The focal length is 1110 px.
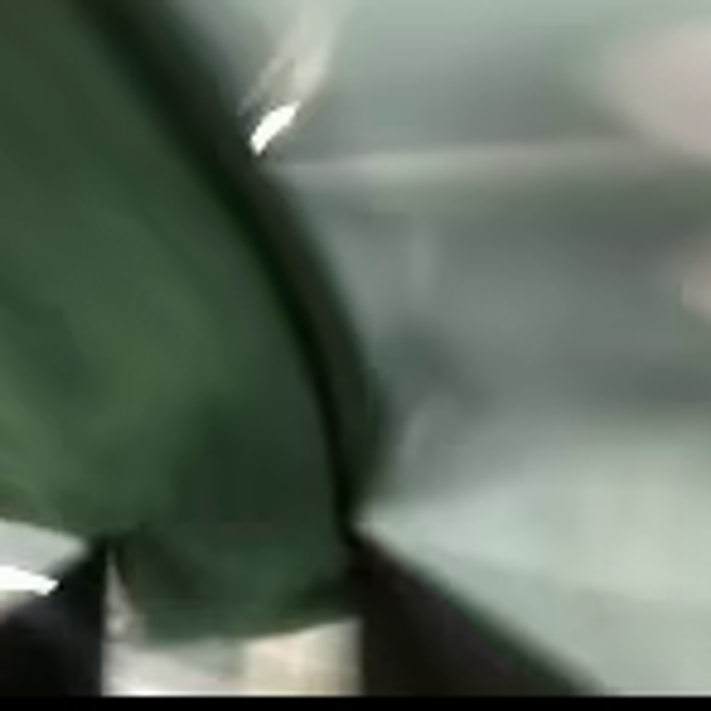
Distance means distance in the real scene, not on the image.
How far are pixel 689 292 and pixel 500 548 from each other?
0.077m

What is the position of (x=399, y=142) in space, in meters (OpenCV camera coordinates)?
(0.005, -0.024, 0.127)

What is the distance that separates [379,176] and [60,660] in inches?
2.85

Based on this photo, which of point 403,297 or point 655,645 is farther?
point 655,645

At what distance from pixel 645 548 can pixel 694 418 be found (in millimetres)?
38

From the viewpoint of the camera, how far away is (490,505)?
0.601 ft

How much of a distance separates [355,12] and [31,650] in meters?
0.087

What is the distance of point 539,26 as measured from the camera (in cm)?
11.0

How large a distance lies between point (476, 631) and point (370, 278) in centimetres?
5.0

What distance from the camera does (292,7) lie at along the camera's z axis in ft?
0.385

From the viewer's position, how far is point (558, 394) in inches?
6.03

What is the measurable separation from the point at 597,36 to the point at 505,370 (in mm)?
53

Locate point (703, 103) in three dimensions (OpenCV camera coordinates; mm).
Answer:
(34, -24, 113)

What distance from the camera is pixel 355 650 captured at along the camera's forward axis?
18.0 cm

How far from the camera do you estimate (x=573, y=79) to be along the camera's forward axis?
0.113m

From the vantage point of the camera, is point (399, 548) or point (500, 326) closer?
point (500, 326)

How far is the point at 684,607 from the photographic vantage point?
189mm

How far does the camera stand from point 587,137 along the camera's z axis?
0.118 m

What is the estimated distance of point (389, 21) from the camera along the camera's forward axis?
115 millimetres

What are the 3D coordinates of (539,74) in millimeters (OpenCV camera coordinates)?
(18, -28, 114)

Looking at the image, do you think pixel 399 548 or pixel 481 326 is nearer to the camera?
pixel 481 326
